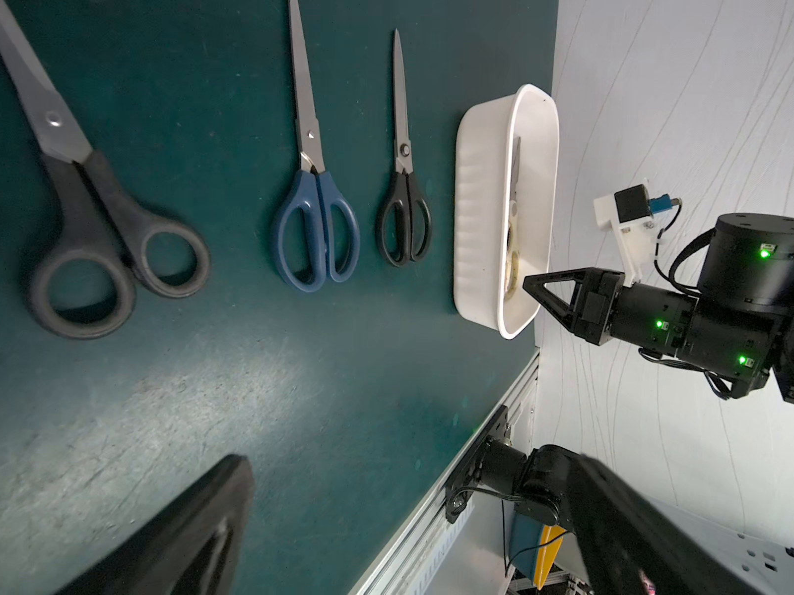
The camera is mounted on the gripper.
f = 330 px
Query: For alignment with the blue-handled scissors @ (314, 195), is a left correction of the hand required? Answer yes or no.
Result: yes
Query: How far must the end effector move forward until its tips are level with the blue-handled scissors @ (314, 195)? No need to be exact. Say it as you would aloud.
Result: one hundred forty-five millimetres
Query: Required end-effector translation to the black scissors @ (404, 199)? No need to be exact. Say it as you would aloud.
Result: left by five millimetres / up by twenty-four millimetres / forward by two hundred sixteen millimetres
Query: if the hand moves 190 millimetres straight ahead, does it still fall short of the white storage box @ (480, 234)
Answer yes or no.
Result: yes
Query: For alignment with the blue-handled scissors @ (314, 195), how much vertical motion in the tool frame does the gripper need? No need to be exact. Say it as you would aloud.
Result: up by forty-three millimetres
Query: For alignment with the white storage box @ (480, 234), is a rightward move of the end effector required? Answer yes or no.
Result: yes
